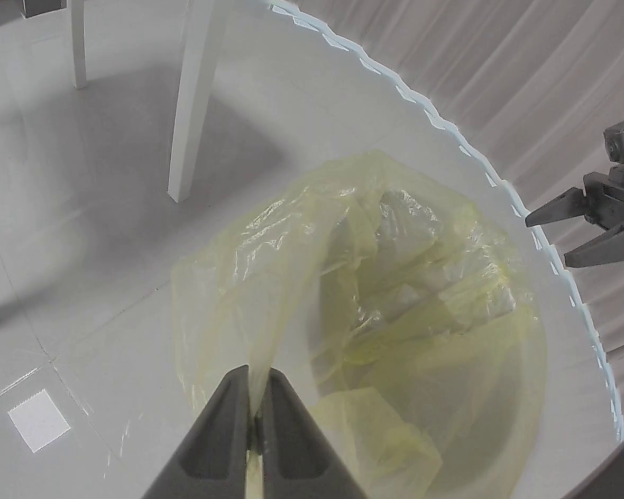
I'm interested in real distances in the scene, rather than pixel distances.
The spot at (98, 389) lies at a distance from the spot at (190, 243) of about 23 centimetres.
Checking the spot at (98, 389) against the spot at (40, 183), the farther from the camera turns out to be the spot at (40, 183).
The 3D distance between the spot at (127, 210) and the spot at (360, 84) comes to 98 centimetres.
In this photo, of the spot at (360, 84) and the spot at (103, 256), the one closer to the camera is the spot at (103, 256).
